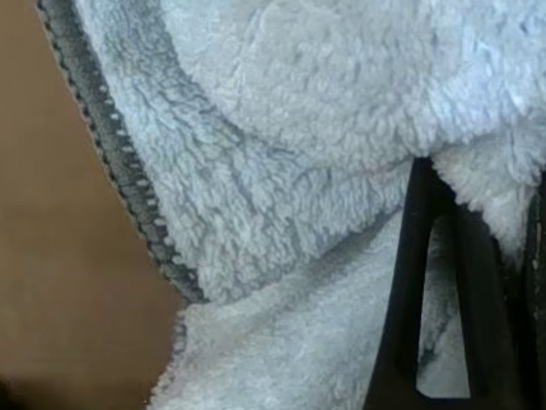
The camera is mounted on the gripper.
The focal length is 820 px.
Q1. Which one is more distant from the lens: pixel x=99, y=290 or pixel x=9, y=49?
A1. Pixel x=99, y=290

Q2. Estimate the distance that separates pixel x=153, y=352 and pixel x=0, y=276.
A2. 10.5 centimeters

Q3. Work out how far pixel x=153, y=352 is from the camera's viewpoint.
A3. 56.5 centimeters

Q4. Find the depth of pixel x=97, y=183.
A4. 50.9 centimeters

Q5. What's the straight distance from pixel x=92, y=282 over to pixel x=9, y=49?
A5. 15.3 centimeters

